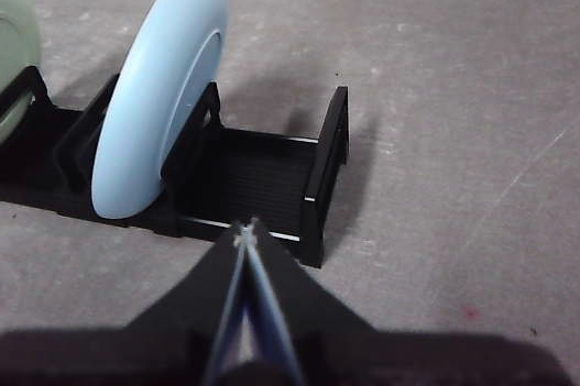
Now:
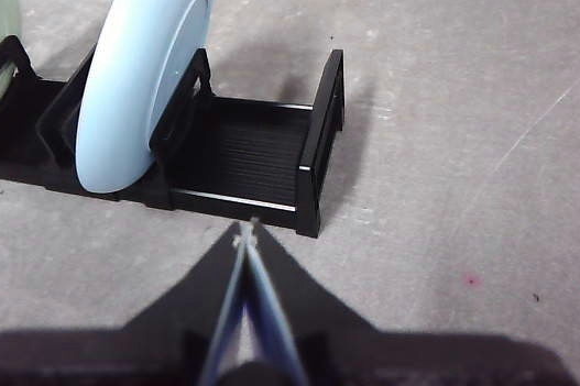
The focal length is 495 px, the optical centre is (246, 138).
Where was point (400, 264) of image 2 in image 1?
[401, 296]
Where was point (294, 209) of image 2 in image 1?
[298, 239]
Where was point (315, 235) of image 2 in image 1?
[318, 265]
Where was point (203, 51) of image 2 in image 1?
[214, 84]
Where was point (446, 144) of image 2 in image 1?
[447, 179]
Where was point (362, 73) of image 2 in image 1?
[366, 108]
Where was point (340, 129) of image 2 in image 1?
[344, 162]
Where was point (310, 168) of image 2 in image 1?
[315, 199]
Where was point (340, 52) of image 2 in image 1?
[345, 88]
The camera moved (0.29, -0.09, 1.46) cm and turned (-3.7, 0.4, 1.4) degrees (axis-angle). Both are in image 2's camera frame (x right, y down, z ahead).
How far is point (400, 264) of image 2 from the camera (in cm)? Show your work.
Same point in image 1: (401, 296)
Lens distortion: small
With the camera's turn undone = (401, 296) rotated by (3.7, -0.4, -1.4) degrees = (398, 257)
Disparity in y = 257 − 264 = -7 px, too small to triangulate
Depth ≈ 33.3 cm
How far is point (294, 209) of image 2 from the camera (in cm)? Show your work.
Same point in image 1: (298, 239)
Lens distortion: small
With the camera's turn undone = (298, 239) rotated by (3.7, -0.4, -1.4) degrees = (296, 205)
Disparity in y = 205 − 209 = -4 px, too small to triangulate
Depth ≈ 35.0 cm
